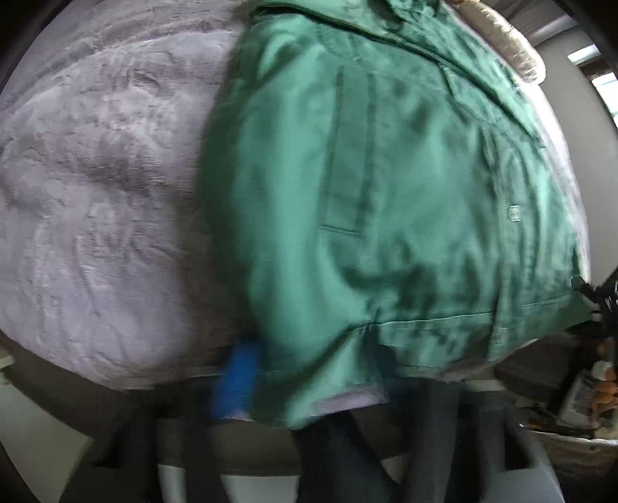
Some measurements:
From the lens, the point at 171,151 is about 0.138 metres away.
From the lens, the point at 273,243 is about 0.125 metres away.
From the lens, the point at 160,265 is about 0.140 metres away.
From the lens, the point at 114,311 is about 0.129 metres away.
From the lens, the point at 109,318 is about 0.127 metres away.
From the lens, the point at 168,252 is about 0.142 metres away.
